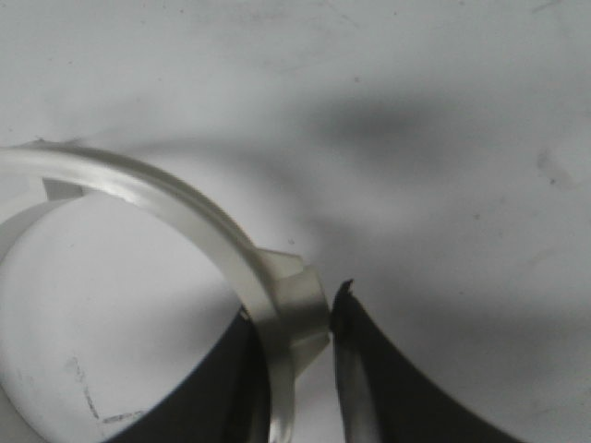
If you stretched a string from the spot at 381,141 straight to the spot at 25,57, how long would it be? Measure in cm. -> ~13.2 cm.
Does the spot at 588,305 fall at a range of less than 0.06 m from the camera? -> No.
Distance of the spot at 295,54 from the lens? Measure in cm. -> ~15.9 cm.
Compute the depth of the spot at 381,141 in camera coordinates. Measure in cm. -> ~15.9 cm.
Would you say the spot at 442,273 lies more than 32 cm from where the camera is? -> No.
